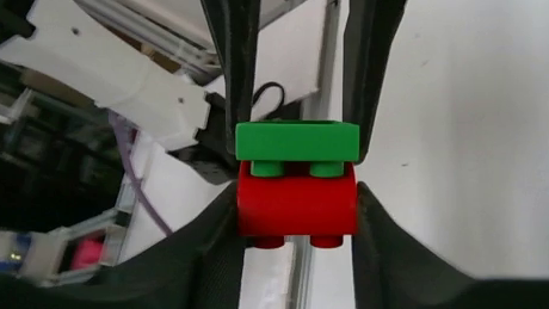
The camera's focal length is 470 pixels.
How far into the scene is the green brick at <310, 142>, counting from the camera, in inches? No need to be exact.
5
